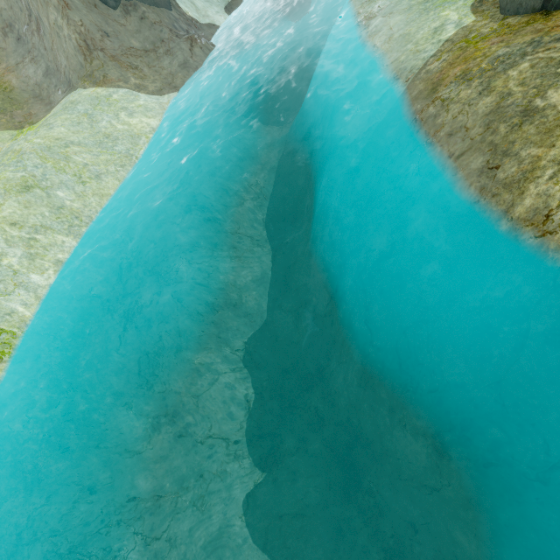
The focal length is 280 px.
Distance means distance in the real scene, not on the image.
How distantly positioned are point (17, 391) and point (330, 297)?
13183 mm

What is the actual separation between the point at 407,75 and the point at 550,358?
30.9ft

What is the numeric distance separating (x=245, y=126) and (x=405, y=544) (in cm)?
2451

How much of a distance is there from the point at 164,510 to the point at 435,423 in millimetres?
10268

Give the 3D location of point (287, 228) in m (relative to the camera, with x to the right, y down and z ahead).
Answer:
(0.48, -3.32, 18.14)

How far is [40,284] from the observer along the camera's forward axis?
13.3 metres

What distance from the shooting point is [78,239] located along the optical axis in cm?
1473

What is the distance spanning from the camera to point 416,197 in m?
7.83

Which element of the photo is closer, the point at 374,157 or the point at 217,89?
the point at 374,157

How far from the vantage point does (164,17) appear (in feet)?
72.9

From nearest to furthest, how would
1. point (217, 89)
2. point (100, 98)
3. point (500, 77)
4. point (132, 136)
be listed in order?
point (500, 77)
point (132, 136)
point (100, 98)
point (217, 89)

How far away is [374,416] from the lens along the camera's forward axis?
10586 millimetres

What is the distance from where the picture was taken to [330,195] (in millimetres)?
11227

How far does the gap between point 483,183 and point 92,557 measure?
638 inches

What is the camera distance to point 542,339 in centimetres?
564

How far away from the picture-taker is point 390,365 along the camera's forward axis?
337 inches

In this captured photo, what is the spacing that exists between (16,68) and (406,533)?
39.4 metres

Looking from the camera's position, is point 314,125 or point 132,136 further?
point 132,136

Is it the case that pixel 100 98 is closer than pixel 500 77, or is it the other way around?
pixel 500 77

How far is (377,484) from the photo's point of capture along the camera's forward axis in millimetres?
11359

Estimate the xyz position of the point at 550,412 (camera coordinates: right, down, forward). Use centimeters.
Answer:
(552, 270, 570)

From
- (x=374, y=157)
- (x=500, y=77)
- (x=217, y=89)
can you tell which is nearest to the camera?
(x=500, y=77)

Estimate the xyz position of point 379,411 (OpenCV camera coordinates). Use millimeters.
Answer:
(3588, 4758, 10117)
